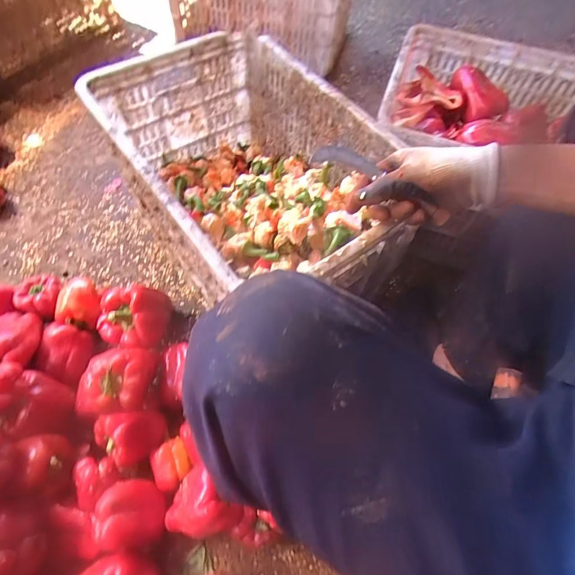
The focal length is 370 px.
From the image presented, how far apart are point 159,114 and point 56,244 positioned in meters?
0.338

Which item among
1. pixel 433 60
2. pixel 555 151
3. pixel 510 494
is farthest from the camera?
pixel 433 60

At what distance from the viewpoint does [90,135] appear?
34.36 inches

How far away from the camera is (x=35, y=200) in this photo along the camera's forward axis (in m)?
0.808

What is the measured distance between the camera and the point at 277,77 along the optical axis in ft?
2.257

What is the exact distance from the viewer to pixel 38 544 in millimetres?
473

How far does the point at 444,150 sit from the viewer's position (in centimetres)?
65.4

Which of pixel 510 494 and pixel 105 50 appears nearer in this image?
pixel 510 494

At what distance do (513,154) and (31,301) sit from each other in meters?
0.743

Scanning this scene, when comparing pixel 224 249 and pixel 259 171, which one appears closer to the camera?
pixel 224 249

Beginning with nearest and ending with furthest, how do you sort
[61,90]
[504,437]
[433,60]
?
[504,437], [433,60], [61,90]

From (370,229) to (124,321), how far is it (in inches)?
16.73

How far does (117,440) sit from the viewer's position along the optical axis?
0.541 meters

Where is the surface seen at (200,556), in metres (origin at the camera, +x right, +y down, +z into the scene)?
(-0.125, 0.386, 0.532)

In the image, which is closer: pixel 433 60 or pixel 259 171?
pixel 433 60

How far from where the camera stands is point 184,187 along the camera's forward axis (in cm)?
71.9

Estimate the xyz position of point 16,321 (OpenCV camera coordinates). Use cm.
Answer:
(-44.5, 5.7, 61.0)

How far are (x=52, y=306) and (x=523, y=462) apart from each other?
27.37 inches

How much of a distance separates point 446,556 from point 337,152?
16.92 inches

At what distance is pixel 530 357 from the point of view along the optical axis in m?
0.528

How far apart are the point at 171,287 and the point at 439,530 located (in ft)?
2.068

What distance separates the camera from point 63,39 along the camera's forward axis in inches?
38.90

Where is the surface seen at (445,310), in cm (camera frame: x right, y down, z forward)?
(27.2, 3.9, 64.0)
